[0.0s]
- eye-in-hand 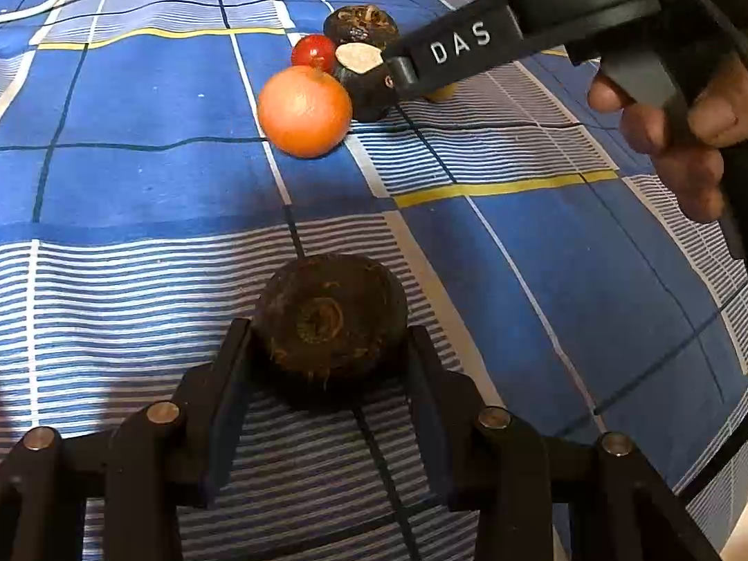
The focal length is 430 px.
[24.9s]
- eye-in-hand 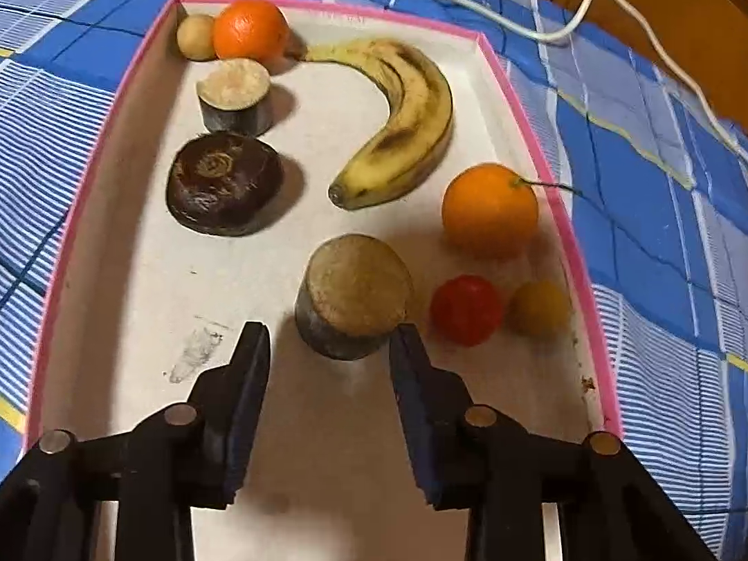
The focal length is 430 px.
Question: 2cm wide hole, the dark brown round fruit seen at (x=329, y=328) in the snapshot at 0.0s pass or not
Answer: no

